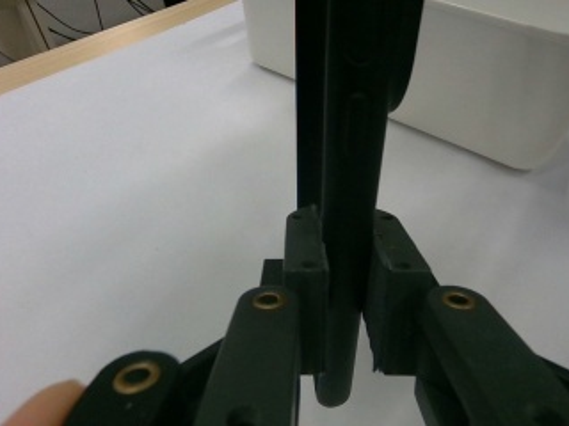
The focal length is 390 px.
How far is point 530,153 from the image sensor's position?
0.815ft

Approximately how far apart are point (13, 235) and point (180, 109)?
15.0 centimetres

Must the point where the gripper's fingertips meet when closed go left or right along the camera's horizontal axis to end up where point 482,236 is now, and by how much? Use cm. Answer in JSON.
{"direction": "right", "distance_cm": 10.5}

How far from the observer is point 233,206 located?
9.65 inches

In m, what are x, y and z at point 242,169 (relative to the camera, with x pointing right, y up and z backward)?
(-0.028, 0.030, -0.269)

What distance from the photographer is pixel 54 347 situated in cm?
18.4

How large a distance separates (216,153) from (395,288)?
227mm

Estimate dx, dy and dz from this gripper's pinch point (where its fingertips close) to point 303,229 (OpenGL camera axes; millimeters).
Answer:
(-12, 3, 19)

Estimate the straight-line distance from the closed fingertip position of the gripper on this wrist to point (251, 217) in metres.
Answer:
0.131

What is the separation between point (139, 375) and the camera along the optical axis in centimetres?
6.1

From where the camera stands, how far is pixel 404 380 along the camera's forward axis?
6.78 inches

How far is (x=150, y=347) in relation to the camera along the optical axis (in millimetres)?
184

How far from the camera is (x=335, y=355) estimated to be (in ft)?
0.321

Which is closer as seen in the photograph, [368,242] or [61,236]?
[368,242]

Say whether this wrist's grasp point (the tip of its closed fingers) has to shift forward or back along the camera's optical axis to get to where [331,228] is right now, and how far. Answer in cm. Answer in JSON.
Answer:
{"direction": "back", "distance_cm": 2.8}

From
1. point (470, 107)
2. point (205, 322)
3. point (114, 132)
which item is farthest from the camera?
point (114, 132)

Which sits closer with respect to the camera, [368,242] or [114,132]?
[368,242]

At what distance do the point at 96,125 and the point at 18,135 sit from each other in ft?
0.171

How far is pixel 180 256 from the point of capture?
0.220 m

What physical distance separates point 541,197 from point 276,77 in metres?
0.239

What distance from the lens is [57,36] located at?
1.745 m

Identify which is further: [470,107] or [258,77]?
[258,77]

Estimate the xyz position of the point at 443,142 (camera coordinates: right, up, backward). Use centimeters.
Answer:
(12.3, 5.4, -29.0)

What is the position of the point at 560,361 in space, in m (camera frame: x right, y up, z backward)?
(0.133, -0.072, -0.177)

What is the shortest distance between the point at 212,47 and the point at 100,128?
15.6 centimetres

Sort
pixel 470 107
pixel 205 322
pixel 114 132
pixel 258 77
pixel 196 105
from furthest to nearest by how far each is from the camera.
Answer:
pixel 258 77
pixel 196 105
pixel 114 132
pixel 470 107
pixel 205 322

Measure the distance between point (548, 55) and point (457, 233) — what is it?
111 mm
